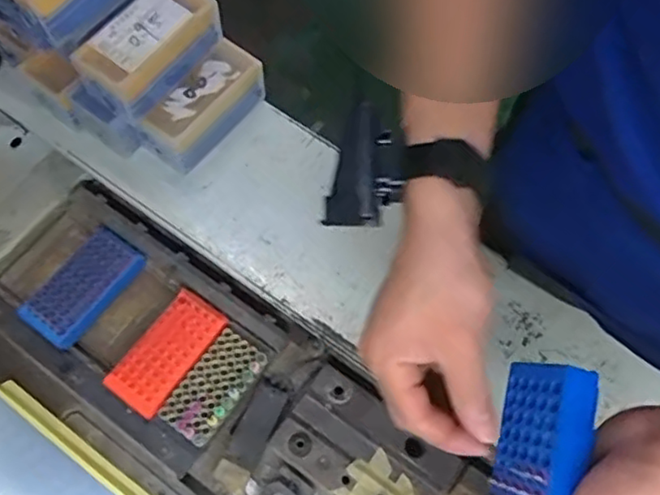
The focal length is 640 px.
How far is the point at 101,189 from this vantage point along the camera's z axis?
67.5cm

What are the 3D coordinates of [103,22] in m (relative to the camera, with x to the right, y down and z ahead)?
(-0.195, -0.194, 0.548)

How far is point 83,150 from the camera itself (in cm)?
64.7

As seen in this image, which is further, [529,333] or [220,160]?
[220,160]

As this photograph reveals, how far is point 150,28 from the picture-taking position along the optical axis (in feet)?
1.805

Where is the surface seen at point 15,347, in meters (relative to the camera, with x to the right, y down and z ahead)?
(-0.290, 0.092, 0.587)

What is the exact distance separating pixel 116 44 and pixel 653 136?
0.427 metres

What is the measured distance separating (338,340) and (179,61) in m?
0.289

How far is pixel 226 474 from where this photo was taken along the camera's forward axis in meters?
0.566

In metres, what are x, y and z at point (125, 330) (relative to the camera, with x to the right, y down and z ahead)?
(-0.206, 0.084, 0.641)

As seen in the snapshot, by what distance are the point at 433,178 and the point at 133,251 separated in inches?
14.24

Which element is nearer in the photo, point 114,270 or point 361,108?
point 361,108

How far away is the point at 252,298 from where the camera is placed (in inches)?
24.81

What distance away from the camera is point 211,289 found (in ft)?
2.062

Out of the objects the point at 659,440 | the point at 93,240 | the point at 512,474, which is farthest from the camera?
the point at 93,240

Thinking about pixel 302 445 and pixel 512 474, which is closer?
pixel 512 474

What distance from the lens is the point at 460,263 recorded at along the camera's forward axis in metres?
0.357

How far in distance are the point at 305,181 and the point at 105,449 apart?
30.3 centimetres

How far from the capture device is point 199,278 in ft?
2.061

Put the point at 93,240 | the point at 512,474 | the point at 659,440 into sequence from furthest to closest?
1. the point at 93,240
2. the point at 512,474
3. the point at 659,440

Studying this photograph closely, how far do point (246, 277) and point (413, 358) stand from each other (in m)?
0.256

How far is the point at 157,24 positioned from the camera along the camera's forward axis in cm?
55.3

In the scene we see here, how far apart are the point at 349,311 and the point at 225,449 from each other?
0.168m
